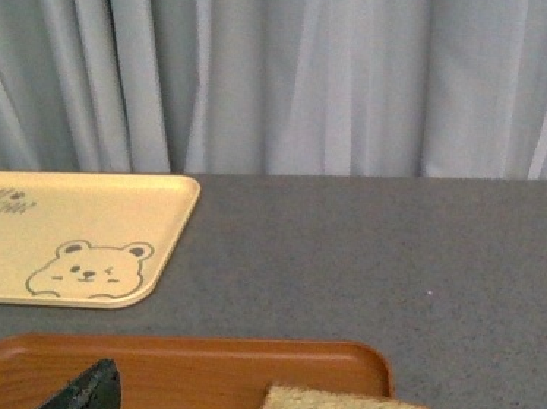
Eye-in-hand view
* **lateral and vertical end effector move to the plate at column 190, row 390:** Left by 98 millimetres; down by 232 millimetres.
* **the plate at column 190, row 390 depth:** 423 millimetres.
